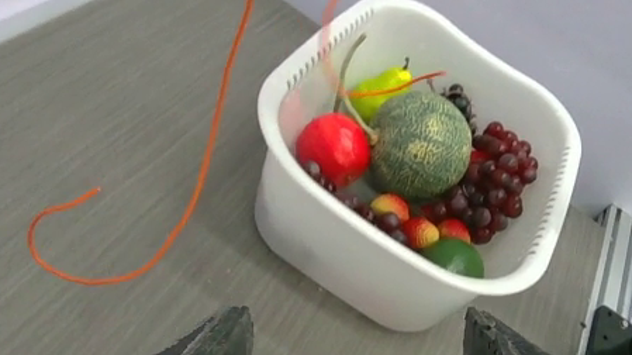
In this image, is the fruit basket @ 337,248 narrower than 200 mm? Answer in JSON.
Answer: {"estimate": false}
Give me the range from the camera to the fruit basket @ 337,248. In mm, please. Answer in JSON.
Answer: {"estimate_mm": 478}
